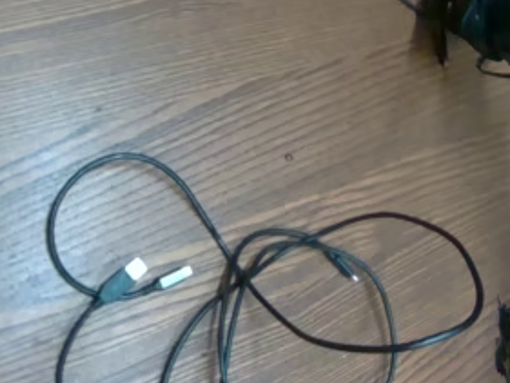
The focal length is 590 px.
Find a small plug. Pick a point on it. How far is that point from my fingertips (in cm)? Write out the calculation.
Where the fingertips would meet: pixel (223, 324), depth: about 9.5 cm
Small plug: pixel (120, 284), depth: about 46.0 cm
Forward = object depth - fingertip depth = 46.0 - 9.5 = 36.5 cm
Right of the fingertips: about -8.4 cm
Down from the fingertips: about 9.8 cm
Distance = sqrt(forward^2 + right^2 + down^2) = sqrt(36.5^2 + (-8.4)^2 + 9.8^2) = 38.7 cm
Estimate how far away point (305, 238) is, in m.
0.536
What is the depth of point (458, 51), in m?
0.675
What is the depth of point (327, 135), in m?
0.577
